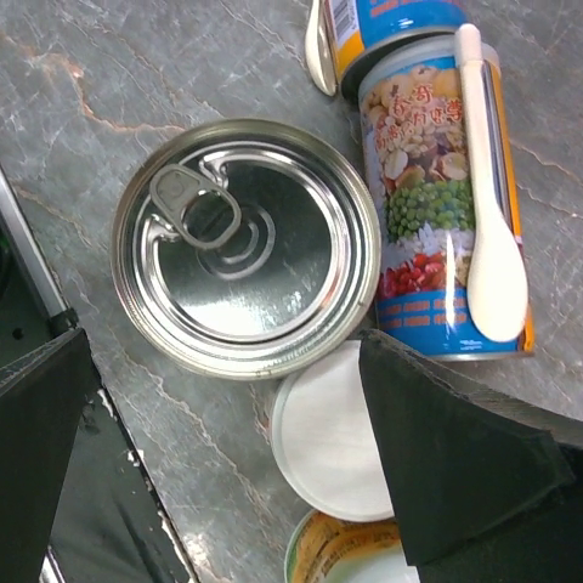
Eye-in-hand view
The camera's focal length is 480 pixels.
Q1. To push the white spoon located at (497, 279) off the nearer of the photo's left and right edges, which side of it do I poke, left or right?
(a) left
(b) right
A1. a

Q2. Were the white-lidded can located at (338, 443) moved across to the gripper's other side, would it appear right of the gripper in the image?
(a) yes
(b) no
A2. b

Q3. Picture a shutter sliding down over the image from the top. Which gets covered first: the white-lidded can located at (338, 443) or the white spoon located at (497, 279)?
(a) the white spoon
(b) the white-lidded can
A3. a

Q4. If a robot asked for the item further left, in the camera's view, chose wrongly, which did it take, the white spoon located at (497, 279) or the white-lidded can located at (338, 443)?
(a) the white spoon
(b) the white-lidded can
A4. a

